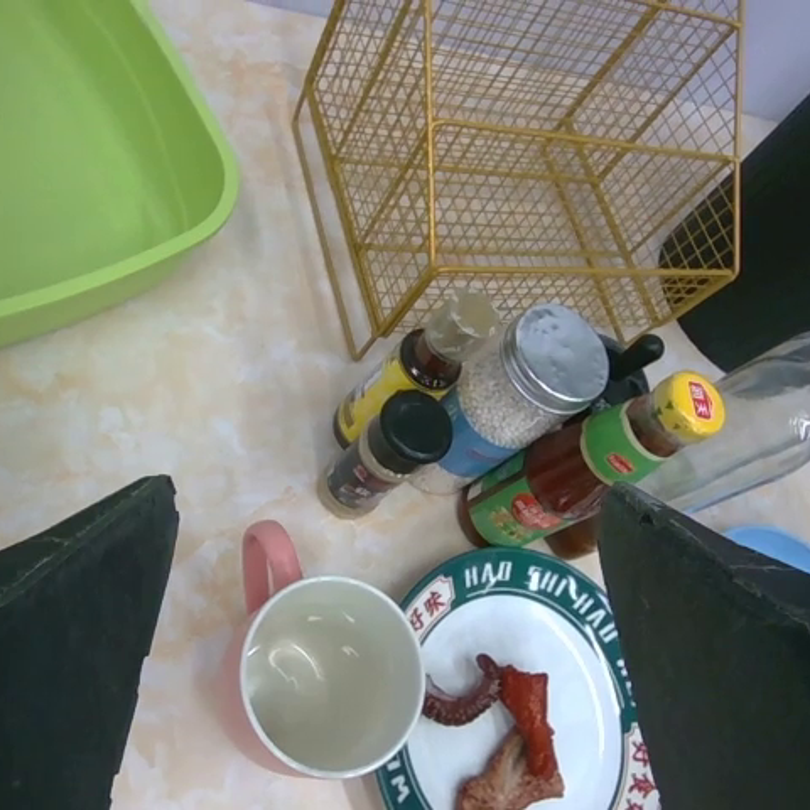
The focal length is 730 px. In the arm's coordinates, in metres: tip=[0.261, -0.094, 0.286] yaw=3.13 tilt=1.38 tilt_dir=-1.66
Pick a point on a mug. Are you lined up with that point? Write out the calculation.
Mug: at (321, 675)
Going straight down, the gripper lands at: (179, 679)
Offset right in the image ≈ 0.071 m
Offset up in the image ≈ 0.004 m
Image right, in the arm's axes = (cos(yaw), sin(yaw)) = (cos(3.13), sin(3.13)) = (-1.000, 0.012)
Image up, in the arm's axes = (-sin(yaw), cos(yaw)) = (-0.012, -1.000)
Move = offset right × image right + offset up × image up = 0.071 × (-1.000, 0.012) + 0.004 × (-0.012, -1.000) = (-0.071, -0.003) m
New position = tip + move = (0.261, -0.094) + (-0.071, -0.003) = (0.190, -0.097) m
Distance to move = √((-0.071)² + (-0.003)²) = 0.071 m
Lined up (within 0.02 m)? 0.071 ≥ 0.02, so no
